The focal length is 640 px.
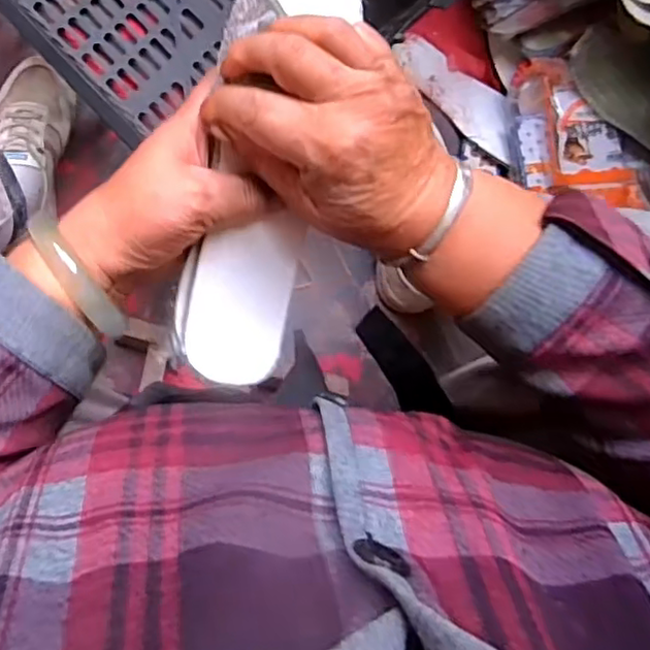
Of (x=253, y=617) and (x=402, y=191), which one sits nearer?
(x=253, y=617)

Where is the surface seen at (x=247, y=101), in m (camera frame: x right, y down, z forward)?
(-0.034, -0.098, 0.265)

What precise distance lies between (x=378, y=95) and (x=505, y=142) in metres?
0.575

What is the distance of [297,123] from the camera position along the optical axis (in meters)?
0.264

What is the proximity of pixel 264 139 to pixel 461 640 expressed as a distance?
18.3 cm

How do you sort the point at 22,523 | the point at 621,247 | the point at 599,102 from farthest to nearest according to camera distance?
1. the point at 599,102
2. the point at 621,247
3. the point at 22,523

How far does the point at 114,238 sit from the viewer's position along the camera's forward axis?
0.286 m

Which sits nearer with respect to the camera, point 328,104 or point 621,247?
point 328,104

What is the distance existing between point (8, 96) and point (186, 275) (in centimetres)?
46.7

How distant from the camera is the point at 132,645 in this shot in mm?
203

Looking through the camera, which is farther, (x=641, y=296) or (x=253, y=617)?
(x=641, y=296)

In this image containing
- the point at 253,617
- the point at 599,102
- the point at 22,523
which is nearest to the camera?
the point at 253,617

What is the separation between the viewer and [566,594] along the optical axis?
251 mm

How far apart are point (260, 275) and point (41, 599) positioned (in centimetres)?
17.6

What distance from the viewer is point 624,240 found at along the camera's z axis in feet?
1.019

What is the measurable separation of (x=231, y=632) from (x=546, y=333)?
0.185 m

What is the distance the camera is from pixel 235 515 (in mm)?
244

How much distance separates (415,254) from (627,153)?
0.531 meters

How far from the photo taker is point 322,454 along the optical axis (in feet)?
0.890

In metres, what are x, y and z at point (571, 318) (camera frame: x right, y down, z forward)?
(0.104, -0.008, 0.312)

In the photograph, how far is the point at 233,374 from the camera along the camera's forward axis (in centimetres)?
34.9

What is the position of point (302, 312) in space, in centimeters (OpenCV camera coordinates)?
(-3.3, -2.3, 82.7)

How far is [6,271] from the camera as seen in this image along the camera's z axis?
0.280 m
